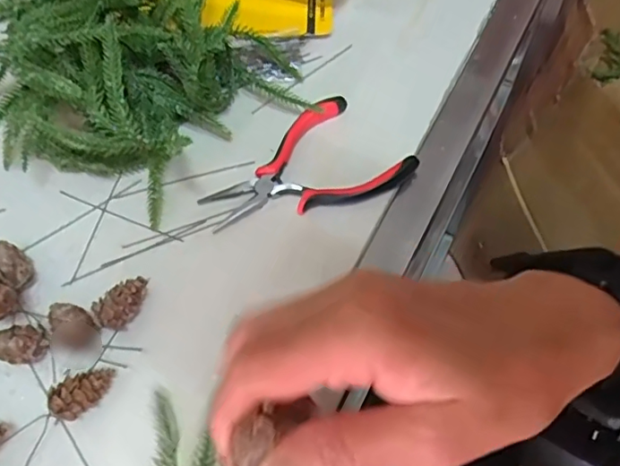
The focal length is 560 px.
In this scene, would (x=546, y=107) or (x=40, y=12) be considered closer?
(x=40, y=12)

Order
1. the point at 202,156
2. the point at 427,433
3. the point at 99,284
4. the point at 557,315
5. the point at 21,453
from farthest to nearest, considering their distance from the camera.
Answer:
the point at 202,156 → the point at 99,284 → the point at 21,453 → the point at 557,315 → the point at 427,433

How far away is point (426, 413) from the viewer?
0.177 metres

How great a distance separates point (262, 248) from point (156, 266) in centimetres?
6.9

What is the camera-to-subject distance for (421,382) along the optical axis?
0.176 meters

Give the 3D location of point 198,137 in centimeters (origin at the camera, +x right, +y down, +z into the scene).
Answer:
(-8.2, -7.0, 41.0)

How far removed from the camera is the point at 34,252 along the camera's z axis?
0.374m

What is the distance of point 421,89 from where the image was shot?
46.7 centimetres

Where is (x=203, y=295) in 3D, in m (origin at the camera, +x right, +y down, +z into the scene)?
(-0.068, 0.040, 0.359)

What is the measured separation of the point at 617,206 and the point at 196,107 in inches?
24.26

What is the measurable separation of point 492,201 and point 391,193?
722 mm

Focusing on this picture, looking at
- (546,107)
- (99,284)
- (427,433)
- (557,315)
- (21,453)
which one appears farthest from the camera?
(546,107)

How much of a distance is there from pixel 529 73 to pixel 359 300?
0.902 metres

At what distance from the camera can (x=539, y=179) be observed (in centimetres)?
86.9

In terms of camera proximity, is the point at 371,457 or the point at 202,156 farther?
the point at 202,156

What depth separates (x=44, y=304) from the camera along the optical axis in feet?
1.160

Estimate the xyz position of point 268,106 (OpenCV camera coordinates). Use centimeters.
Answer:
(-3.1, -9.5, 41.9)

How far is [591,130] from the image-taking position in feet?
2.607

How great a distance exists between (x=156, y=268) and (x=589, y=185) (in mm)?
665

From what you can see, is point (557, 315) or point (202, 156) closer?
point (557, 315)

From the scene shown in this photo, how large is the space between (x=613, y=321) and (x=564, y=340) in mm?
26

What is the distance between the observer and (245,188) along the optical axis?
1.251ft

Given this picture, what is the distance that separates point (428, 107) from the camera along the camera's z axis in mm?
469
